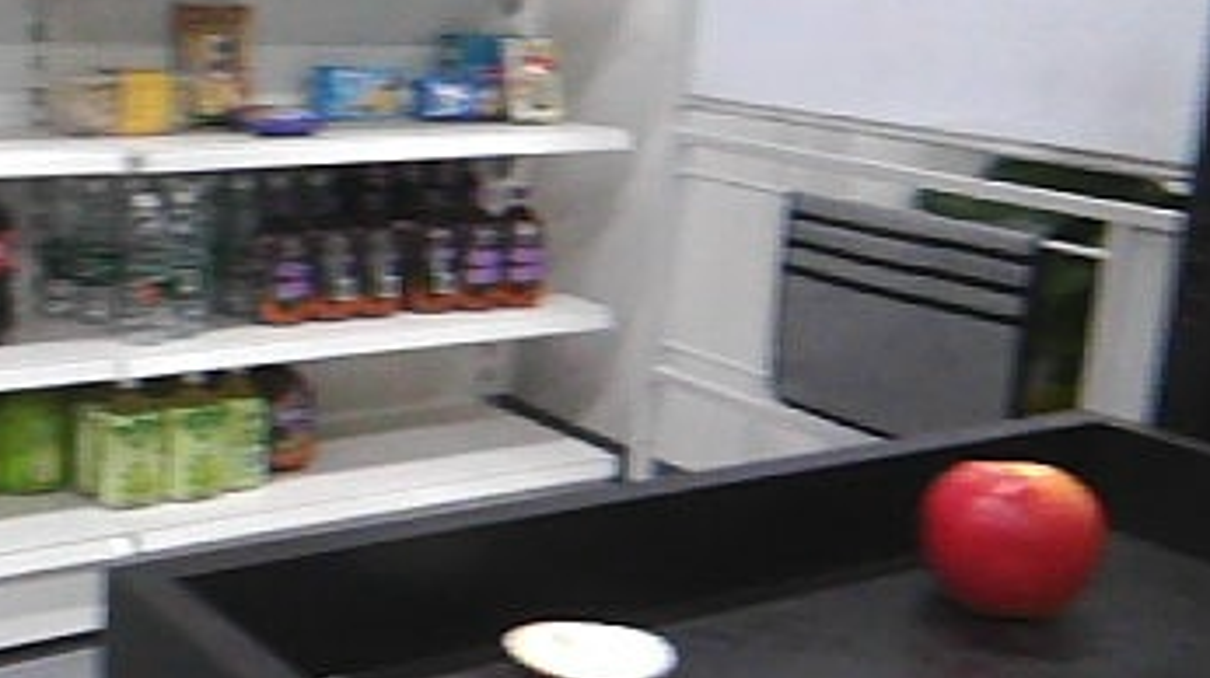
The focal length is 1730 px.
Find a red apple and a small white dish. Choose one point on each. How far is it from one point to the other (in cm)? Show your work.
Red apple: at (1008, 529), depth ≈ 95.1 cm
Small white dish: at (589, 658), depth ≈ 82.7 cm
Gap in the image plane ≈ 24.8 cm
Depth gap = 95.1 - 82.7 = 12.4 cm
Total distance = √(gap in the image plane² + depth gap²) = √(24.8² + 12.4²) = 27.7 cm
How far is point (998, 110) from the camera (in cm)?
211.1
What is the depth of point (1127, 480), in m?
1.14
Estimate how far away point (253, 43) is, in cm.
291.2
